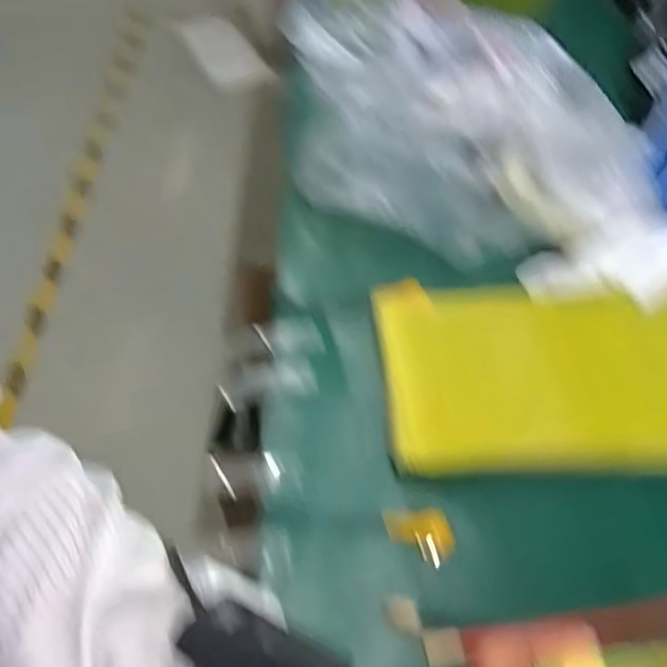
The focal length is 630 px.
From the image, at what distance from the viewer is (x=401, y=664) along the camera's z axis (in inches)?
15.68

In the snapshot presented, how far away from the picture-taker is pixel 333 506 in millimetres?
413

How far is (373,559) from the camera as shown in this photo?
0.418 m

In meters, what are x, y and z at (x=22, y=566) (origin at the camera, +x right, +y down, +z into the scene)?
(-0.136, 0.102, 0.277)

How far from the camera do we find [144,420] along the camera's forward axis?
2.026m

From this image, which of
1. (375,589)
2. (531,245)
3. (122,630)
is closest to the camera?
(122,630)

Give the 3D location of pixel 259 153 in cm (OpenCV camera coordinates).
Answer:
(-23.0, -56.1, 197.5)

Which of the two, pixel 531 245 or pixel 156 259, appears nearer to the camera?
pixel 531 245

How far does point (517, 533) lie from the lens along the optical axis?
0.431 meters

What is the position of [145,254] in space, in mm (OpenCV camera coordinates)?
(-592, -248, 2004)

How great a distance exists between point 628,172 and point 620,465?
0.255 metres

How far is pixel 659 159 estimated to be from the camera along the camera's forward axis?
53.6 centimetres

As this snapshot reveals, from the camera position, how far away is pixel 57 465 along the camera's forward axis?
30.5 cm

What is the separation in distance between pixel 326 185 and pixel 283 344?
0.575ft

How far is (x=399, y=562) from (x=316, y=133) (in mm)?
384

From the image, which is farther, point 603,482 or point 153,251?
point 153,251

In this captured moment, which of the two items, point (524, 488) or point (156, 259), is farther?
point (156, 259)

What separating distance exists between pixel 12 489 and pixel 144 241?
182.3cm

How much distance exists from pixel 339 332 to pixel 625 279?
9.36 inches

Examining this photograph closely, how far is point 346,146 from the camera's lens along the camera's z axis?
56.0 centimetres

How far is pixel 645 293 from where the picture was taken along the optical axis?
0.515m

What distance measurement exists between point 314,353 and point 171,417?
65.19 inches

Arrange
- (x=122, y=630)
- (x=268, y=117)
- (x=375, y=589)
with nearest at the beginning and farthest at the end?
1. (x=122, y=630)
2. (x=375, y=589)
3. (x=268, y=117)
